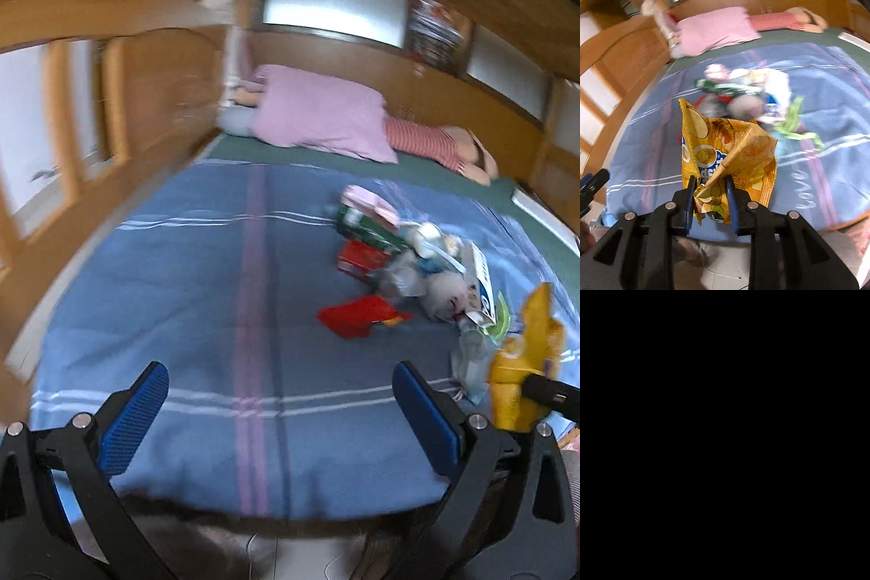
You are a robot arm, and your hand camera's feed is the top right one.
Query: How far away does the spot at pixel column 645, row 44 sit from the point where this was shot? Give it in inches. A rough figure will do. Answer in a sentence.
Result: The spot at pixel column 645, row 44 sits 22 in from the camera.
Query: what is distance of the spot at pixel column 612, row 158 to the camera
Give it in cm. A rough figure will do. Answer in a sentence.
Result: The spot at pixel column 612, row 158 is at a depth of 40 cm.
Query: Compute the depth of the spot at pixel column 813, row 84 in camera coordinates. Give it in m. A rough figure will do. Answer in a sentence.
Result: The depth of the spot at pixel column 813, row 84 is 0.30 m.
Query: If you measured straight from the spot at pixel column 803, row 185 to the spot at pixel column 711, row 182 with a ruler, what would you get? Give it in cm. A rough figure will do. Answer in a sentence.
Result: From the spot at pixel column 803, row 185 to the spot at pixel column 711, row 182 it is 17 cm.
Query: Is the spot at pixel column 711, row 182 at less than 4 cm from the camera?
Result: No
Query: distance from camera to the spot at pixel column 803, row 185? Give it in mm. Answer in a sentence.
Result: From the lens, the spot at pixel column 803, row 185 is about 189 mm away.
